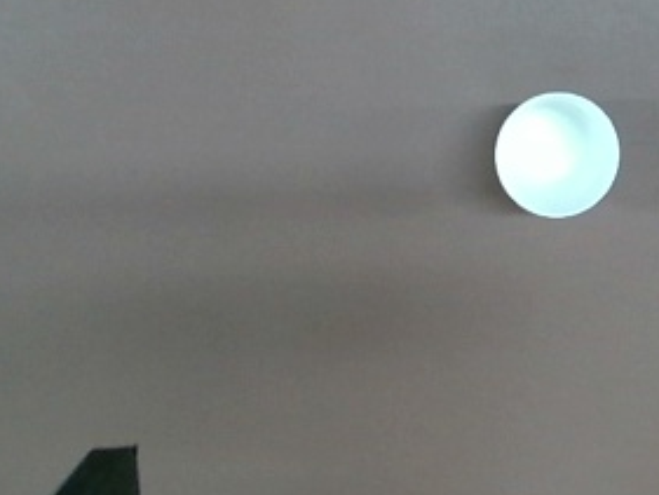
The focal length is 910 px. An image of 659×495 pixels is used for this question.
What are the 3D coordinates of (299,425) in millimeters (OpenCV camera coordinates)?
(-19, 127, 688)

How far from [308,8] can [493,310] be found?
249 millimetres

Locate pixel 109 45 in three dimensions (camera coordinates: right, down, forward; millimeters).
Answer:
(-154, -143, 656)

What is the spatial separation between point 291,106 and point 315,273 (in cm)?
11.9

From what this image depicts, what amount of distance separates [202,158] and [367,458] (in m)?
0.246

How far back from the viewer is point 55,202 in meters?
0.687

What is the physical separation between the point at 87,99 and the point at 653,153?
400 mm

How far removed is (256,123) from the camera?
648 millimetres

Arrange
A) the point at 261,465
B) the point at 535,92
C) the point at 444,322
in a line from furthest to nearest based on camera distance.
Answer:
the point at 261,465 > the point at 444,322 > the point at 535,92

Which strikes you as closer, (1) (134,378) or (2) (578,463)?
(2) (578,463)

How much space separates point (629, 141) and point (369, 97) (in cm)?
18.4

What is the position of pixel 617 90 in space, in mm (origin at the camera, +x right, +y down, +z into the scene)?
(198, -107, 598)

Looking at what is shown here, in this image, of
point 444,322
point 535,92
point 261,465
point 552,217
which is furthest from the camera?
point 261,465

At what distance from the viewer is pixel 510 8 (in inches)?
23.63

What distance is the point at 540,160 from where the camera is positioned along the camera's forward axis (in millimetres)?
590

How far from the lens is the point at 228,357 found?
0.687 meters

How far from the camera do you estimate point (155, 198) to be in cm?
67.2

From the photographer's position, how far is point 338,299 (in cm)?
66.3

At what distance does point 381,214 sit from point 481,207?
0.071m

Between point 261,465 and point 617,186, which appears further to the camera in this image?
point 261,465

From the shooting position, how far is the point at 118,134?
0.668 meters

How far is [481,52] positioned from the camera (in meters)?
0.610

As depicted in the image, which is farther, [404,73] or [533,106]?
[404,73]
